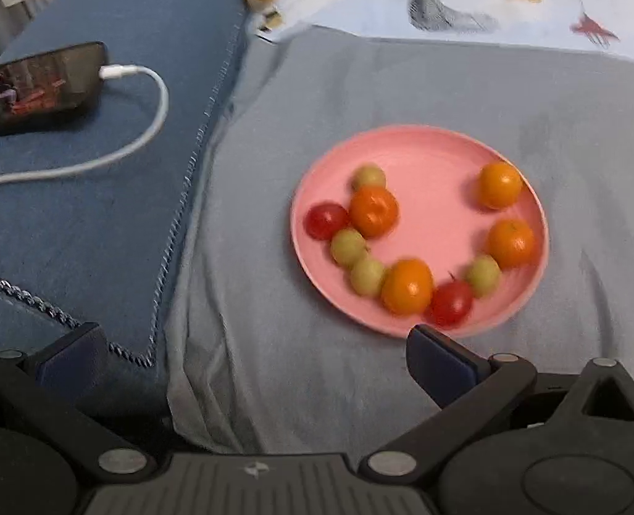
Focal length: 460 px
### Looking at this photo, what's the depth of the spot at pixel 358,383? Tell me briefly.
It's roughly 29.7 centimetres from the lens.

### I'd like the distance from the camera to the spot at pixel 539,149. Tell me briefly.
The spot at pixel 539,149 sits about 40.5 centimetres away.

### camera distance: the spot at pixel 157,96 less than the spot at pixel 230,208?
Yes.

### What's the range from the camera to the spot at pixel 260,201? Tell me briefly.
37.3 centimetres, roughly.

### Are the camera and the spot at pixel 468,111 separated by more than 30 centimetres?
Yes.

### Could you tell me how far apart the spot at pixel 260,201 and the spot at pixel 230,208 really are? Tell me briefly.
~2.5 centimetres

